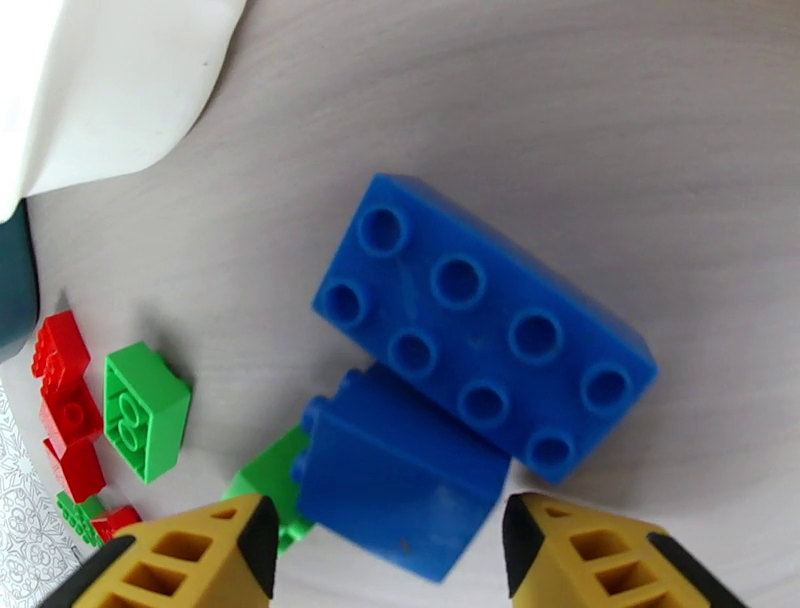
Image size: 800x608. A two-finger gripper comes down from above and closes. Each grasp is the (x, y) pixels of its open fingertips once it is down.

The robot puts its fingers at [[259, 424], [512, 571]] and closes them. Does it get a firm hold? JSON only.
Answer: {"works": false, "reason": "blocked"}

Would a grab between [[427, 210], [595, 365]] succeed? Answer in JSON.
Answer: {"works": false, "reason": "too_narrow"}

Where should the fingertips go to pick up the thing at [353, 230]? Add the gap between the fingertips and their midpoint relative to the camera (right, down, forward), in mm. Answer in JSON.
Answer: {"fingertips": [[301, 277], [589, 483]], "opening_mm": 82, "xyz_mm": [10, 16, 89]}

